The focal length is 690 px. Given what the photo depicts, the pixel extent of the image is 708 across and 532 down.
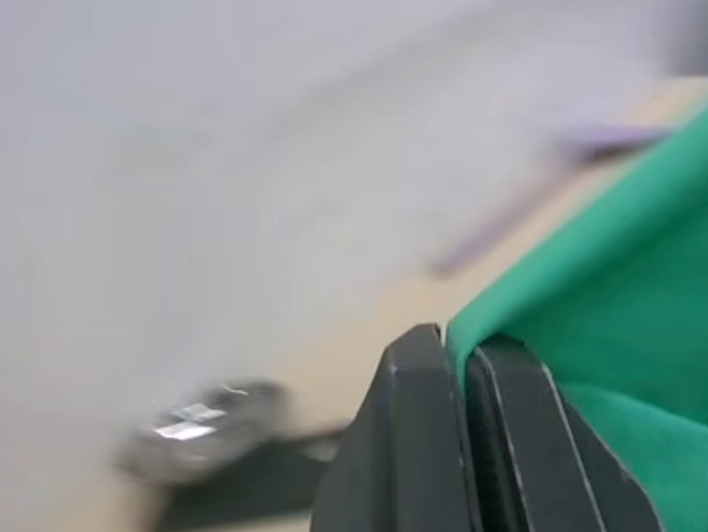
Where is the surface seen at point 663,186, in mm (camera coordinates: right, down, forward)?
(40, -10, 89)

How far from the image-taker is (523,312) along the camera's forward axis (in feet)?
0.28

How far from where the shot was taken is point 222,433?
58.4cm

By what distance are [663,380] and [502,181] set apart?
728mm

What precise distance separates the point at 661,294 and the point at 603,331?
1.1 cm

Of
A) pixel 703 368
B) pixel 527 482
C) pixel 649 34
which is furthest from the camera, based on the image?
pixel 649 34

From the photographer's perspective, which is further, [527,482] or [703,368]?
[703,368]

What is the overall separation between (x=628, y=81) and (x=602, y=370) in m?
0.86

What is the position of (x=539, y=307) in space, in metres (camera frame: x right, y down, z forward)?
(0.023, 0.005, 0.087)

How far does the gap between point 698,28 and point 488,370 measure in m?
0.97

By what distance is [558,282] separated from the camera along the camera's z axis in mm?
87

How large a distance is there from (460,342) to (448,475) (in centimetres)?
2.4

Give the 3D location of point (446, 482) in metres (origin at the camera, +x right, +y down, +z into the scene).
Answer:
(0.009, 0.020, 0.063)

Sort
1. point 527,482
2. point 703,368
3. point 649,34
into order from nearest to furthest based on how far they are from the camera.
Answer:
1. point 527,482
2. point 703,368
3. point 649,34

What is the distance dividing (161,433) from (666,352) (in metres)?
0.53

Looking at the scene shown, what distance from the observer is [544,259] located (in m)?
0.09

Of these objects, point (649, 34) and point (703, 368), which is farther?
point (649, 34)

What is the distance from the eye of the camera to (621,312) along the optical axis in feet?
0.31

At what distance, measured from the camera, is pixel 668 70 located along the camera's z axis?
0.88 m

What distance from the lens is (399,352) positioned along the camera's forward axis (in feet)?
0.26

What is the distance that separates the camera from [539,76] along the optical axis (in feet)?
2.69

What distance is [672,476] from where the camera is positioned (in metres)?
0.09
